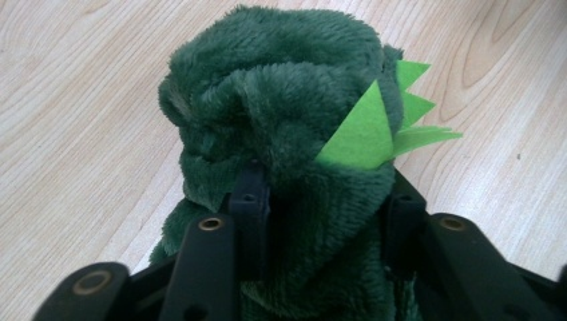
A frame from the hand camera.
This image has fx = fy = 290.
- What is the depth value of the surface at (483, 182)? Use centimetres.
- The camera is 17.7 centimetres from the surface at (483, 182).
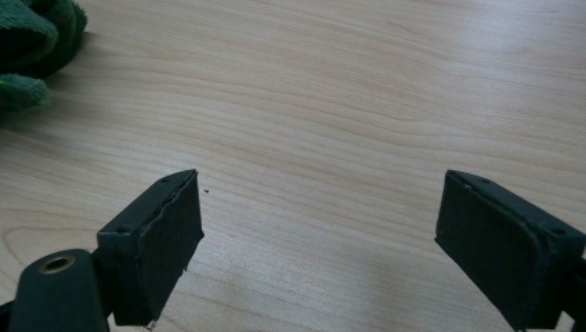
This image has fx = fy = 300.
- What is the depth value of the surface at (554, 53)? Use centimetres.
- The camera is 20.2 centimetres from the surface at (554, 53).
